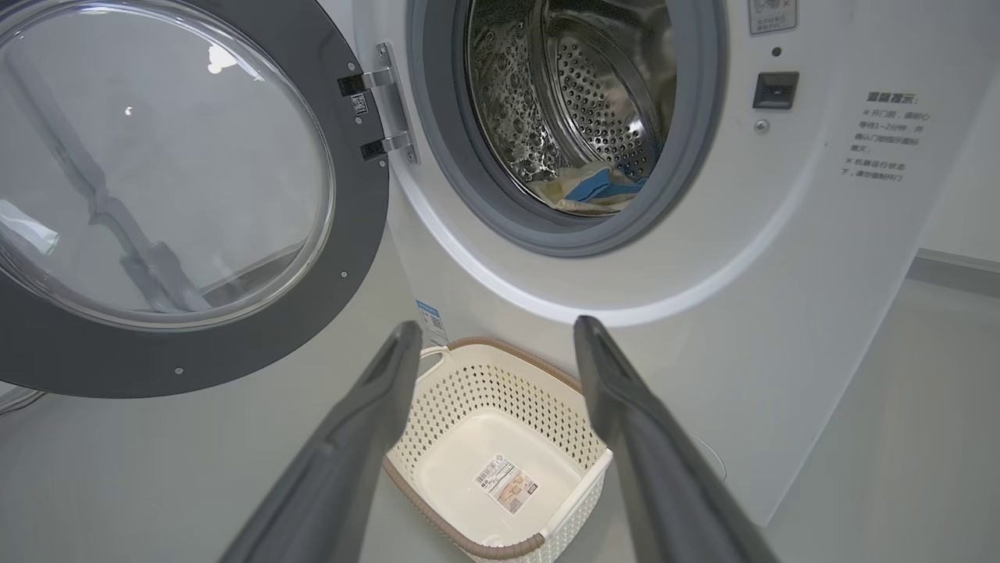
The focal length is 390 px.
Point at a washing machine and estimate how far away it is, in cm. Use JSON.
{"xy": [223, 141], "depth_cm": 37.3}
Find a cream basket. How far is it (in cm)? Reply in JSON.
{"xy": [498, 409], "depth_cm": 61.9}
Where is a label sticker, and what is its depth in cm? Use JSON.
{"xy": [505, 482], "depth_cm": 52.7}
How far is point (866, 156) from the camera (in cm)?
20.6
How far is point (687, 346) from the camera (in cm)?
35.4
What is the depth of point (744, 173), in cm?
26.7
